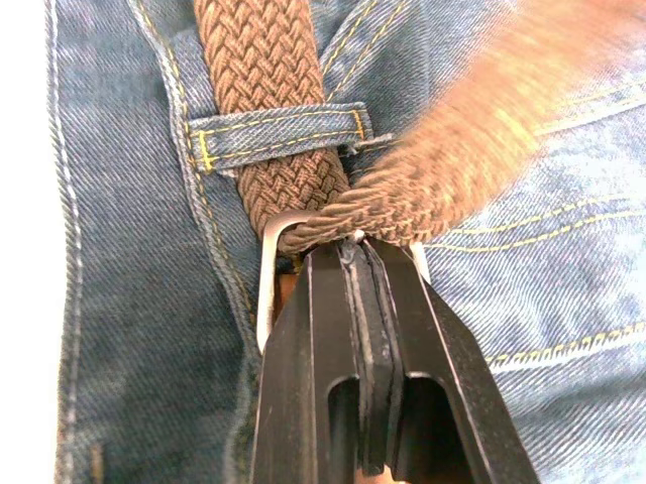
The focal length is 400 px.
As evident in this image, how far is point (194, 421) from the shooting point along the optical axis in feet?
0.292

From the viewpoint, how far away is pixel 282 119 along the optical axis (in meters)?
0.103

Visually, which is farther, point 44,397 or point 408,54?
point 408,54

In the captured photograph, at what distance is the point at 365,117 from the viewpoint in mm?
112

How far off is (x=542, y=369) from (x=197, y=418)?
90mm

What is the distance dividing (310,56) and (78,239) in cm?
7.7

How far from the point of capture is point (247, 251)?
0.326 ft

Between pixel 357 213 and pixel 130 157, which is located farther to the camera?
pixel 130 157

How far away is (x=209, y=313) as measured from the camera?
0.315ft

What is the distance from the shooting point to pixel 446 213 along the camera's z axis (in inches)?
3.43

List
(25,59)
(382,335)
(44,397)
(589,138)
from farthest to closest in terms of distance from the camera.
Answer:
(589,138), (25,59), (44,397), (382,335)

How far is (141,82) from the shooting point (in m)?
0.115

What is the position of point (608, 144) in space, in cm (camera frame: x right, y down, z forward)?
(10.5, -3.5, 14.4)

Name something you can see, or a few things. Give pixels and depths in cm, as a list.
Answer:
- rectangular silver buckle (268, 278): 8.8 cm
- dark-brown braided belt (264, 72): 10.4 cm

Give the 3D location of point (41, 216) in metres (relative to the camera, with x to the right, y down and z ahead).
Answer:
(-0.073, -0.006, 0.102)

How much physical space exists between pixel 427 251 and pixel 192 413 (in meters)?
0.073

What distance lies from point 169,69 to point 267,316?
0.238ft

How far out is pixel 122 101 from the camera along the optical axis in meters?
0.114
